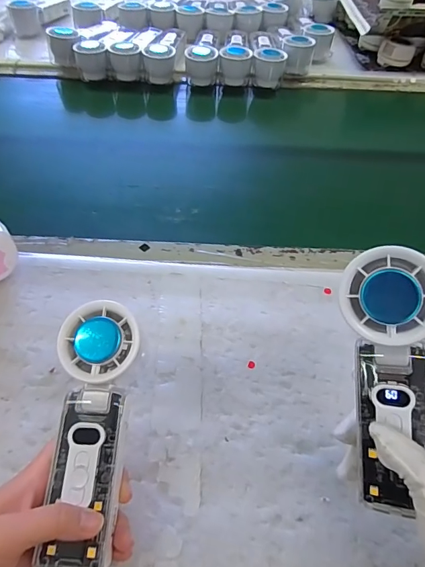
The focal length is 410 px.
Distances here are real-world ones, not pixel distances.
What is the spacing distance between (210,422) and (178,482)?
0.052 metres

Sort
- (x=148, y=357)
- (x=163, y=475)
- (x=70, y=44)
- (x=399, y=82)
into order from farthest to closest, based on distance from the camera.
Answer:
1. (x=399, y=82)
2. (x=70, y=44)
3. (x=148, y=357)
4. (x=163, y=475)

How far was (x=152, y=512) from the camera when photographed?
1.019 ft

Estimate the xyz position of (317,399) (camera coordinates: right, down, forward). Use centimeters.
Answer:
(9.3, 10.2, 36.8)

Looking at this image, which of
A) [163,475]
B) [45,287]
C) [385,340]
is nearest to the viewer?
[385,340]

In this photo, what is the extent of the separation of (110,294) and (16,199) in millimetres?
278

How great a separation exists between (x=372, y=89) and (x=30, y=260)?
2.256 feet

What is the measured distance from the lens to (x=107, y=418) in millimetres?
287

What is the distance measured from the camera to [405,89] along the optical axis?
754 millimetres

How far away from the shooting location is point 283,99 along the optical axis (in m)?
0.770

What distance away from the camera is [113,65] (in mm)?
709

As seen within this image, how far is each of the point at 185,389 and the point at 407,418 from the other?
18.5 cm

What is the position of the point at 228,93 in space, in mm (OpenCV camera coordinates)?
(30, -364, 757)

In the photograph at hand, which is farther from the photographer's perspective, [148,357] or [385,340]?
[148,357]

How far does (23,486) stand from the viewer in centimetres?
26.5

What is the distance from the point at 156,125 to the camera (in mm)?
786

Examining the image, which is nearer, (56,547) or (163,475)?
(56,547)

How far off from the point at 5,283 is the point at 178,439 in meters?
0.245

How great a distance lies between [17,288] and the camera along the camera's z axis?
424 millimetres

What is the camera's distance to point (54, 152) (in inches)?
26.90

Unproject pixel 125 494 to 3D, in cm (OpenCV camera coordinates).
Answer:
(-5.9, 14.3, 28.5)

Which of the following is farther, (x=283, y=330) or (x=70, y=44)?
(x=70, y=44)

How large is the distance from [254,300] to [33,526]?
27.0 cm
